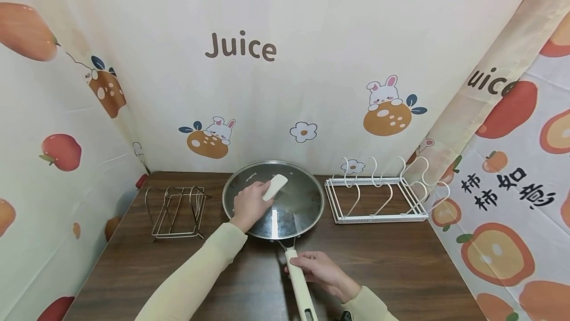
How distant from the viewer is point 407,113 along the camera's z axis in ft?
1.962

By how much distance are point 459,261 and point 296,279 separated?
0.503 meters

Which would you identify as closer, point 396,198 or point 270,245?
point 270,245

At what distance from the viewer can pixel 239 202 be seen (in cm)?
49.5

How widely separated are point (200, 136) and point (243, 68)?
0.276 meters

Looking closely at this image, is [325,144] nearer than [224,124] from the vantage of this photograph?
No

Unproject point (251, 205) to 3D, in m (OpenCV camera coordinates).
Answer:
(-0.075, 0.112, 0.469)

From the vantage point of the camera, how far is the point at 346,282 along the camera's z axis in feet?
1.388

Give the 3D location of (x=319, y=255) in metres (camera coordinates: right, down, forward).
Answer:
(0.082, 0.250, 0.494)

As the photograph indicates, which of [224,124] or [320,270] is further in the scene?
[224,124]

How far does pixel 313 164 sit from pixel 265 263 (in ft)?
1.286

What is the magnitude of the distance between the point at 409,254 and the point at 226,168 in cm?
68.1

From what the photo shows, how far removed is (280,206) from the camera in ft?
2.431

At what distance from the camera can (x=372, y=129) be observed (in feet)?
2.174

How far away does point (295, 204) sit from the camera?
0.748 m

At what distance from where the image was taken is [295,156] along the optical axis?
734 mm

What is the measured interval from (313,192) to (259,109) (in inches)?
15.65

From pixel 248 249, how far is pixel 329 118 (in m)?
0.489

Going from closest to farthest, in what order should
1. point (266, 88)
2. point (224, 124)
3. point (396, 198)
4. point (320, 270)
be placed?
point (320, 270), point (266, 88), point (224, 124), point (396, 198)

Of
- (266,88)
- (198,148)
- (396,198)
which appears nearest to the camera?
(266,88)

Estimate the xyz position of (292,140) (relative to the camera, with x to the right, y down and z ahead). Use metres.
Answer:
(0.025, -0.073, 0.676)

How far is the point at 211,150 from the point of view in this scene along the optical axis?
692 millimetres

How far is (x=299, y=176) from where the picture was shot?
73.7cm
